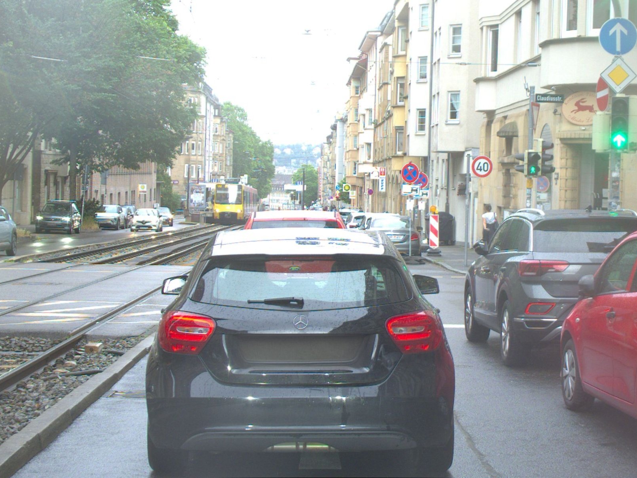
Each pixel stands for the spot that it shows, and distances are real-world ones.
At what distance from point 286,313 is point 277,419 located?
0.56 m

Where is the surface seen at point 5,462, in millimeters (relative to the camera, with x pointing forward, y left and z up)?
(7780, 1783, -1263)

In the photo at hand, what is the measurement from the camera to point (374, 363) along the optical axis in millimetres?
7339

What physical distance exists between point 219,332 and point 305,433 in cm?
71

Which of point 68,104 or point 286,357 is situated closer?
point 286,357

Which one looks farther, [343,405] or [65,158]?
[65,158]

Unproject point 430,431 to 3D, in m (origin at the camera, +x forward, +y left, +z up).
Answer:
(7.28, -0.60, -1.02)

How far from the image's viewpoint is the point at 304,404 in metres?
7.33

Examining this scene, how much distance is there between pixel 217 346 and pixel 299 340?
1.44 feet

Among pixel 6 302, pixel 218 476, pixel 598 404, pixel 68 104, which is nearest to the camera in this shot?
pixel 218 476

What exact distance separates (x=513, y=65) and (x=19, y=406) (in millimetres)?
36900

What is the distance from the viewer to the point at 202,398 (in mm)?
7351

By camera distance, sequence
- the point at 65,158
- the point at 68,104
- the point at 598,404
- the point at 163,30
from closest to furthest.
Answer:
the point at 598,404
the point at 68,104
the point at 163,30
the point at 65,158

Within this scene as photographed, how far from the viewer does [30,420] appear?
9836 mm

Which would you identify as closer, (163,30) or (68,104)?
(68,104)

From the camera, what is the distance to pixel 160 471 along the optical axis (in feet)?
23.9

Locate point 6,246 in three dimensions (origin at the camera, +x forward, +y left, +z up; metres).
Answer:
(39.06, 8.90, -0.21)

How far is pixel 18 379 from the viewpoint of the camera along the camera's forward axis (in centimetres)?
1327

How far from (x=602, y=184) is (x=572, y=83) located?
2.84 meters

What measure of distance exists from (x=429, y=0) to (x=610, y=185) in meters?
35.4

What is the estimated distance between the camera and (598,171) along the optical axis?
34.5 m

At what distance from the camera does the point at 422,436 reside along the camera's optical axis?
734 centimetres

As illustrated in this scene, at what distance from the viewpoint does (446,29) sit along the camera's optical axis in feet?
194
